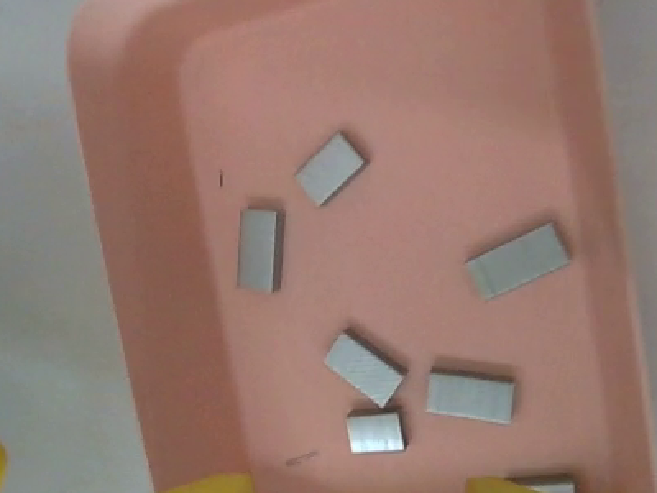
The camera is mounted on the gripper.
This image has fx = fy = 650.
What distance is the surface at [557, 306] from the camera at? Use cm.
17.8 centimetres.
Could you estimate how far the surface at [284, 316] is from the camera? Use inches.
8.2 inches.
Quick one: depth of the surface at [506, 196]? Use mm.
180 millimetres.
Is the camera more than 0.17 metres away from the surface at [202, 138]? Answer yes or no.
Yes.
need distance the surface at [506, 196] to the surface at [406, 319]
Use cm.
4.7 centimetres.
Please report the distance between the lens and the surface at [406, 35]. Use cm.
18.6 centimetres.
